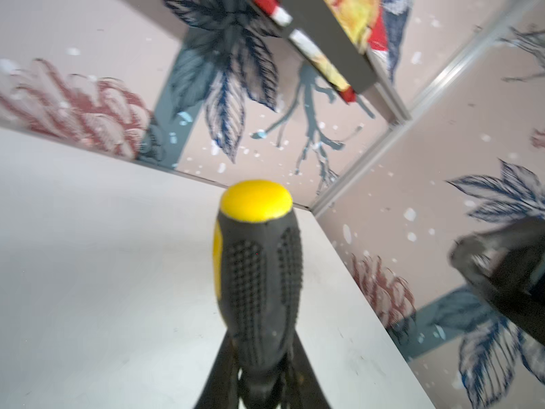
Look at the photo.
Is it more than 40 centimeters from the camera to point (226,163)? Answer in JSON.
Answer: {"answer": true}
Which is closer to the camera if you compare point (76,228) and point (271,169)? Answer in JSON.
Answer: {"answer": "point (76,228)"}
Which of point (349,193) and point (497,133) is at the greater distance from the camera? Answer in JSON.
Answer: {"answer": "point (349,193)"}
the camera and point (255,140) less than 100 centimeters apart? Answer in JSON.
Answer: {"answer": true}
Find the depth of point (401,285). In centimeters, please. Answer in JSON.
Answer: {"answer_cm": 70.2}
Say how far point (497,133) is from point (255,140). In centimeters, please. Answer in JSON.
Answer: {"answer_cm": 60.1}
